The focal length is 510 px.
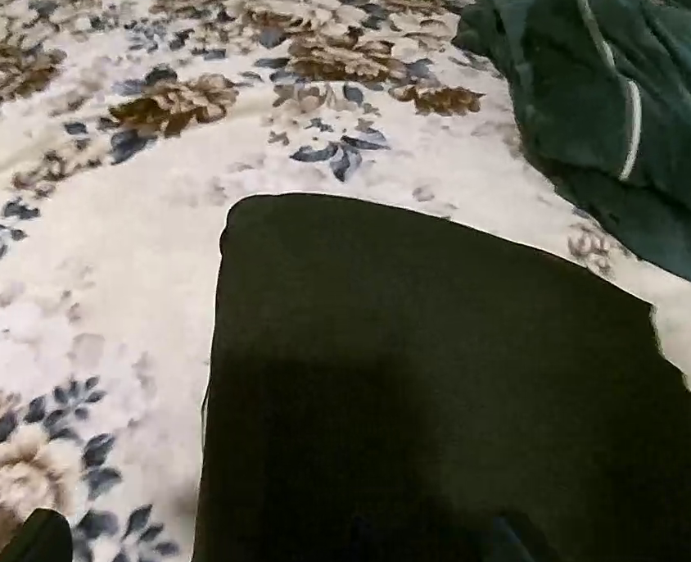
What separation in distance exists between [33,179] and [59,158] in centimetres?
3.9

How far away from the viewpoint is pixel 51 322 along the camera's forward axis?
0.367 m

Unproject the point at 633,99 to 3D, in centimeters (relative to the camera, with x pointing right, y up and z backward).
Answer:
(33.8, 22.1, -48.9)

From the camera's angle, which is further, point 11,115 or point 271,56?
point 271,56

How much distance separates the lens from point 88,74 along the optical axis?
58.6cm

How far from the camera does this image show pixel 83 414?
0.327 m

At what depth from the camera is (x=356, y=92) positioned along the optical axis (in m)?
0.609

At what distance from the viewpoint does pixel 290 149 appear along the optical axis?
0.529 metres

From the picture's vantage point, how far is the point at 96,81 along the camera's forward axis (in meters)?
0.576

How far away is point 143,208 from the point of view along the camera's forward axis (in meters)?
0.454

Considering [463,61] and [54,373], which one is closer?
[54,373]

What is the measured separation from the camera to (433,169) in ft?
1.787

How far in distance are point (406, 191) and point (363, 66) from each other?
24.3cm

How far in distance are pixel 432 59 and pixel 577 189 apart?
0.963ft

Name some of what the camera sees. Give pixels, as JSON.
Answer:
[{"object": "black cloth", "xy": [435, 432]}]

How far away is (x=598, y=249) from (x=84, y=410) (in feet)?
1.786

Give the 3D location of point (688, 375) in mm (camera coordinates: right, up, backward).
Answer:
(386, -84, -455)

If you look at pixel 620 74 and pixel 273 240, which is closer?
pixel 273 240
